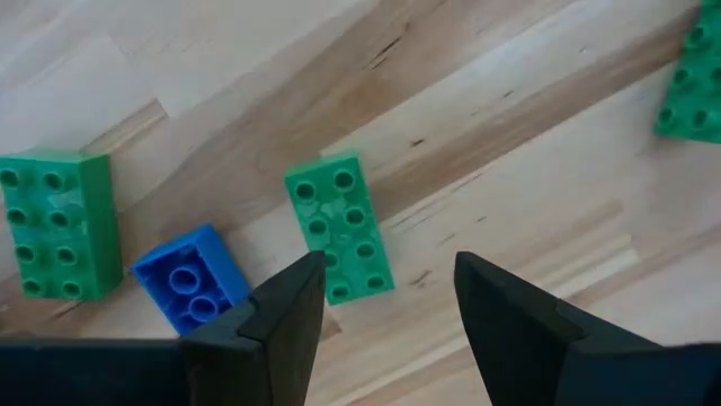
I'm curious how long the green brick at x=339, y=227 is. Reply in plain English.
Answer:
I make the green brick at x=339, y=227 about 62 millimetres.
Looking at the green brick at x=339, y=227, how wide is it? Reply in plain English.
Answer:
Close to 30 millimetres.
Depth reading at the blue brick at x=190, y=279? Reply in plain English.
Answer:
158 millimetres from the camera.
